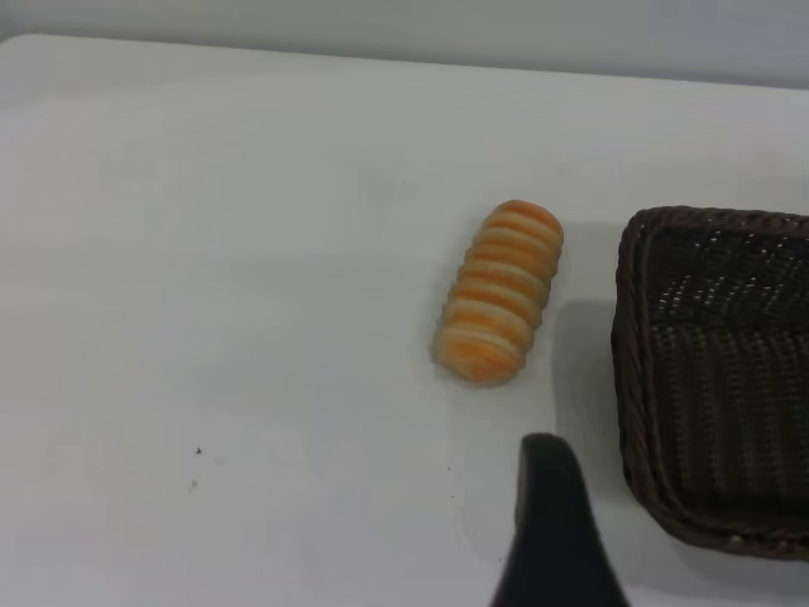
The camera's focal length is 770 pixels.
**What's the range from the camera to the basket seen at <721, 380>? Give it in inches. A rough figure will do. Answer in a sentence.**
The basket seen at <721, 380> sits 21 in from the camera.

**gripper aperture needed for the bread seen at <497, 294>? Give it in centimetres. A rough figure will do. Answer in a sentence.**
A grasp on the bread seen at <497, 294> requires a jaw opening of about 6 cm.

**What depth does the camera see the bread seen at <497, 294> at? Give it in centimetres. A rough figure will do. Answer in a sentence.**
Along the camera's viewing axis, the bread seen at <497, 294> is 51 cm out.

